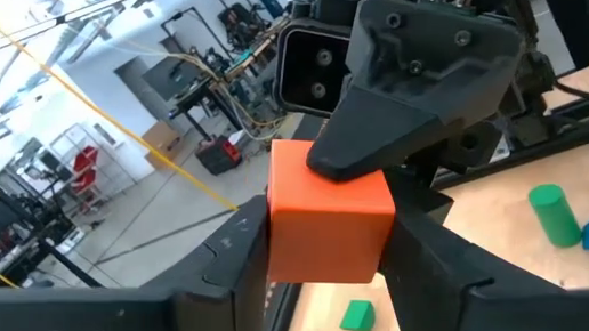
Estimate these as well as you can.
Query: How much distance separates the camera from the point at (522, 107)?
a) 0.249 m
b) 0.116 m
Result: a)
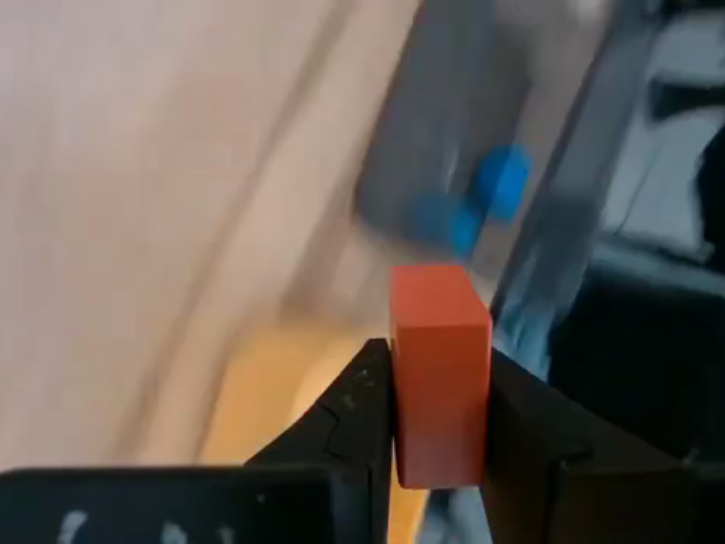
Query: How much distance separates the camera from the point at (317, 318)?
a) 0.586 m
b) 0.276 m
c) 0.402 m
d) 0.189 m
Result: b)
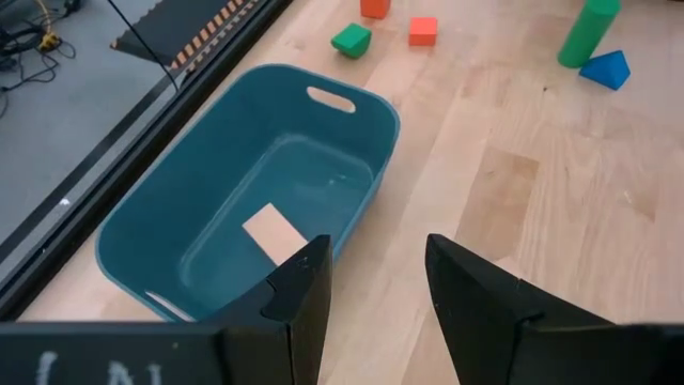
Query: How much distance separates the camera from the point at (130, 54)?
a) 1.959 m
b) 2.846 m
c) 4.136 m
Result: a)
